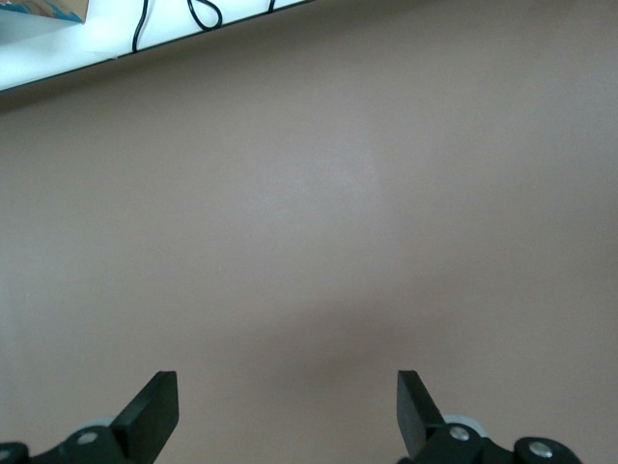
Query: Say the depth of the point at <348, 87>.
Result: 0.567 m
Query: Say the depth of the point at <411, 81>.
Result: 0.563 m
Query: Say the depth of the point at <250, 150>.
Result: 0.572 m
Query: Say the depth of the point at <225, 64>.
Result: 0.574 m
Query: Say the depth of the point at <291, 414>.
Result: 0.569 m
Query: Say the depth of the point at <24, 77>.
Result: 0.585 m
